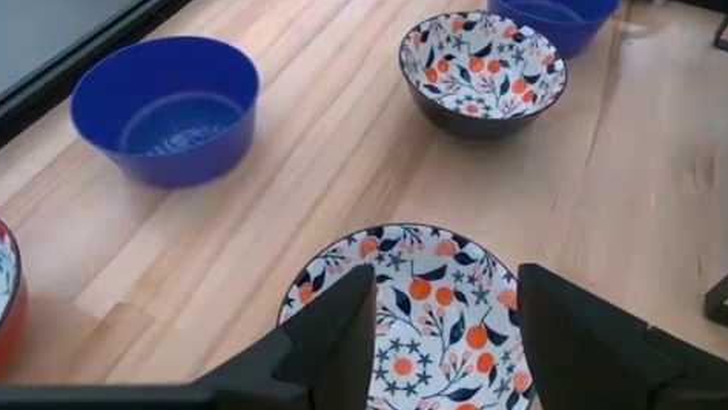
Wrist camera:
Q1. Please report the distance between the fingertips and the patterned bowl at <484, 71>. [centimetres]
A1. ~31.9 cm

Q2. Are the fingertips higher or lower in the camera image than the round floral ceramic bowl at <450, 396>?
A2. higher

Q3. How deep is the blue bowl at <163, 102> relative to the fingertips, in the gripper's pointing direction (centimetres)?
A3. ~28.4 cm

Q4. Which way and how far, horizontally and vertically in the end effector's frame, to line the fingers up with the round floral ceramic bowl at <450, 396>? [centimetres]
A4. right by 1.3 cm, down by 12.2 cm

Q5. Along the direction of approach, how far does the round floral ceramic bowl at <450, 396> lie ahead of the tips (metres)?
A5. ~0.107 m

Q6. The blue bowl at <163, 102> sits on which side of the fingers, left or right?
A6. left

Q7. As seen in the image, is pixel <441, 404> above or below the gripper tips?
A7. below

